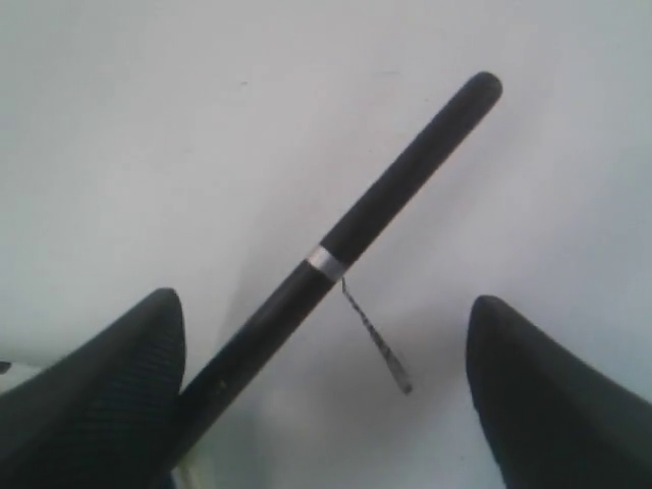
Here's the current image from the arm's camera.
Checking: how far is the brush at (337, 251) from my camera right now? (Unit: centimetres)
10.6

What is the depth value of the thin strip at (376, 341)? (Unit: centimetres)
14.6

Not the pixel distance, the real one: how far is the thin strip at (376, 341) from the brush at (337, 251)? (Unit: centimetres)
5.0

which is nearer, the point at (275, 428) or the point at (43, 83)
point at (275, 428)

